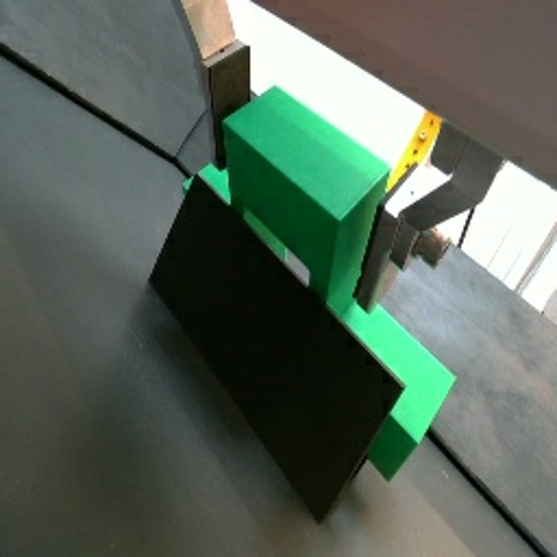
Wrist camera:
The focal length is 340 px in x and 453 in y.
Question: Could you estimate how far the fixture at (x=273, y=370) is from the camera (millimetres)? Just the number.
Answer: 139

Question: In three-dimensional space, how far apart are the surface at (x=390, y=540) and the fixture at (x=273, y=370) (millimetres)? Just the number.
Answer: 78

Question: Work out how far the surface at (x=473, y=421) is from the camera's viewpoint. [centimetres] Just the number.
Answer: 32.2

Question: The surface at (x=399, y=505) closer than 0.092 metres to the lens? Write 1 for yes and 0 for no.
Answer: 0

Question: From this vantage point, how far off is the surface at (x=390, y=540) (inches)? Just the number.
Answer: 5.8

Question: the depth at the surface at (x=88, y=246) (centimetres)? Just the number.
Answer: 16.3

